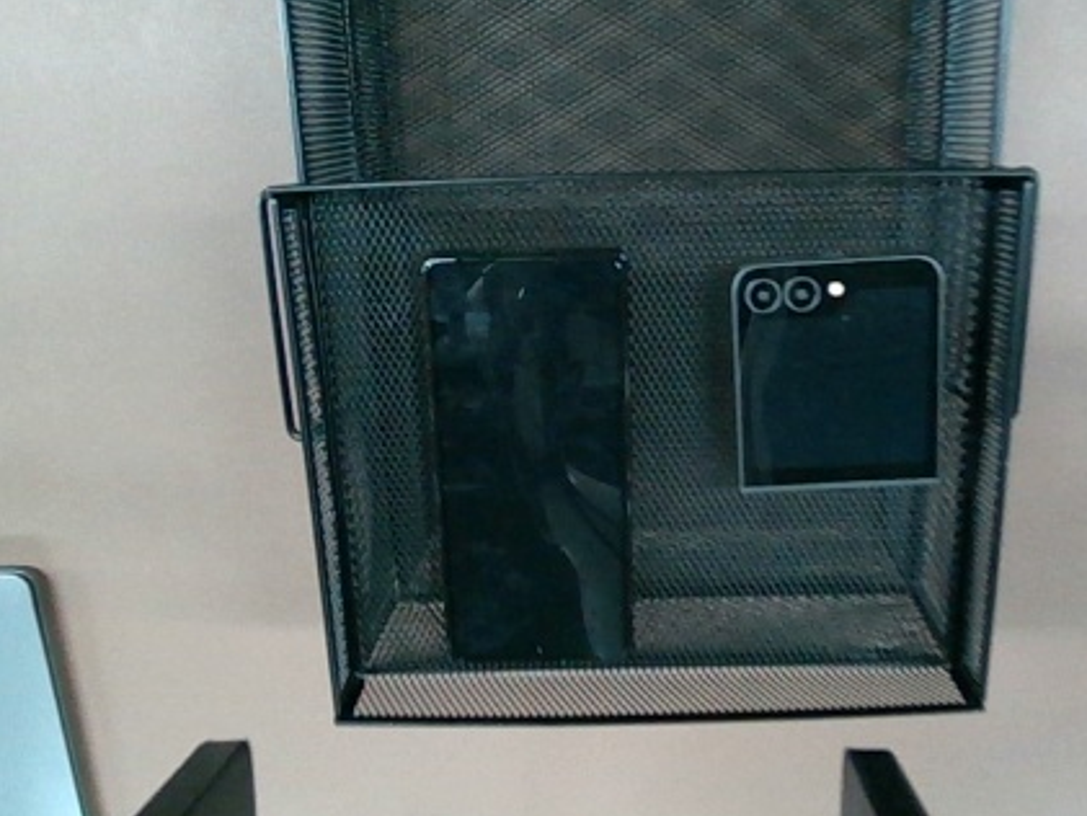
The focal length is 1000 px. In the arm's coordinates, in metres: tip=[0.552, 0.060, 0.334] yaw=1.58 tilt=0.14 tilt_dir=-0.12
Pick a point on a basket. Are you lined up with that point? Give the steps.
Basket: at (646, 189)
Where the gripper would land: (597, 437)
Gap right in the image ≈ 0.018 m
Gap up in the image ≈ 0.086 m
Image right, in the arm's axes = (cos(yaw), sin(yaw)) = (cos(1.58), sin(1.58)) = (-0.009, 1.000)
Image up, in the arm's axes = (-sin(yaw), cos(yaw)) = (-1.000, -0.009)
Move = gap right · image right + gap up · image up = 0.018 · (-0.009, 1.000) + 0.086 · (-1.000, -0.009) = (-0.086, 0.017) m
New position = tip + move = (0.552, 0.060) + (-0.086, 0.017) = (0.466, 0.077) m
Distance to move = √((-0.086)² + 0.017²) = 0.088 m
Lined up (within 0.02 m)? 0.088 ≥ 0.02, so no
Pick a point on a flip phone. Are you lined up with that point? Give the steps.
Flip phone: at (840, 373)
Where the gripper would land: (597, 437)
Gap right in the image ≈ 0.085 m
Gap up in the image ≈ 0.023 m
Image right, in the arm's axes = (cos(yaw), sin(yaw)) = (cos(1.58), sin(1.58)) = (-0.009, 1.000)
Image up, in the arm's axes = (-sin(yaw), cos(yaw)) = (-1.000, -0.009)
Move = gap right · image right + gap up · image up = 0.085 · (-0.009, 1.000) + 0.023 · (-1.000, -0.009) = (-0.024, 0.085) m
New position = tip + move = (0.552, 0.060) + (-0.024, 0.085) = (0.528, 0.145) m
Distance to move = √((-0.024)² + 0.085²) = 0.088 m
Lined up (within 0.02 m)? 0.088 ≥ 0.02, so no
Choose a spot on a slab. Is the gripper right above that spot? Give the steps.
Slab: at (528, 453)
Where the gripper would land: (597, 437)
Gap right in the image ≈ -0.024 m
Gap up in the image ≈ -0.007 m
Image right, in the arm's axes = (cos(yaw), sin(yaw)) = (cos(1.58), sin(1.58)) = (-0.009, 1.000)
Image up, in the arm's axes = (-sin(yaw), cos(yaw)) = (-1.000, -0.009)
Move = gap right · image right + gap up · image up = -0.024 · (-0.009, 1.000) + (-0.007) · (-1.000, -0.009) = (0.007, -0.024) m
New position = tip + move = (0.552, 0.060) + (0.007, -0.024) = (0.559, 0.036) m
Distance to move = √(0.007² + (-0.024)²) = 0.025 m
Lined up (within 0.02 m)? 0.025 ≥ 0.02, so no
